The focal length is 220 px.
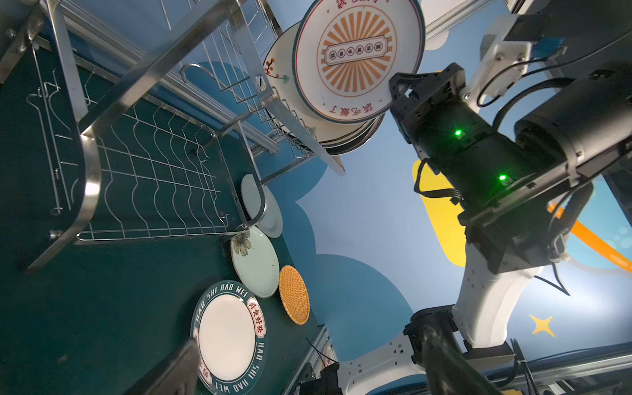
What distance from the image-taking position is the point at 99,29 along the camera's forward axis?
34.7 cm

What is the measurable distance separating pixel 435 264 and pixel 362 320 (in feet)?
1.055

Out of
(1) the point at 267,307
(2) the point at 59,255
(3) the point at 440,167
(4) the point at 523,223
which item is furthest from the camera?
(1) the point at 267,307

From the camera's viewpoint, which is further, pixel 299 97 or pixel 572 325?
pixel 572 325

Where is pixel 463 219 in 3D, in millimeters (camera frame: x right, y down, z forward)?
(152, 4, 220)

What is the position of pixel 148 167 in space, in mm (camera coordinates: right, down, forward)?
(-306, -83, 414)

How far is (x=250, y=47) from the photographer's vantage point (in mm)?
159

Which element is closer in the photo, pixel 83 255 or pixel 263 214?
pixel 83 255

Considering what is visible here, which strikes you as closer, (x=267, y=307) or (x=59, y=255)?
(x=59, y=255)

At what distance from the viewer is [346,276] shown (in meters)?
0.832

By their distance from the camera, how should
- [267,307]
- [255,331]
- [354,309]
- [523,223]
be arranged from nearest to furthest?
[523,223] → [255,331] → [267,307] → [354,309]

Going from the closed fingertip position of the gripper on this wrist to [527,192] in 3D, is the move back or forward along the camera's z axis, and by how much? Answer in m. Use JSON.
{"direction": "forward", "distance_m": 0.084}

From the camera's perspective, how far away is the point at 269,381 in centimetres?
49.4

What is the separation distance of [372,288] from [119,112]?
0.802 meters

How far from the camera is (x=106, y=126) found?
19.9 cm

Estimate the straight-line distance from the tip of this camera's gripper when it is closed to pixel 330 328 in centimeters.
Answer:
84.4

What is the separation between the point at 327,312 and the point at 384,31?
0.810 m

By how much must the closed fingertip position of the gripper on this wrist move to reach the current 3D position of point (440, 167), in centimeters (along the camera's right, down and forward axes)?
(13.6, -9.6, 13.7)

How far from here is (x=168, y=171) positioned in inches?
17.72

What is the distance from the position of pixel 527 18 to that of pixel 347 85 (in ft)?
0.621

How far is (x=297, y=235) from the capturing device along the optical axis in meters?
0.879

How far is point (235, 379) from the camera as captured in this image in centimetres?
40.7

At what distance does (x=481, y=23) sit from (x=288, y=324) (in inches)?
40.23

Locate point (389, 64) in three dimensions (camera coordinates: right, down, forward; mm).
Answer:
(110, -199, 312)

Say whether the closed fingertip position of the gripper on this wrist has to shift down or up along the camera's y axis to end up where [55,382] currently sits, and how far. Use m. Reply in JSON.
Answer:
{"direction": "down", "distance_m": 0.111}

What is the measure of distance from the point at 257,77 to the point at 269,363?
0.547 m

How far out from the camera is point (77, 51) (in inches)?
13.76
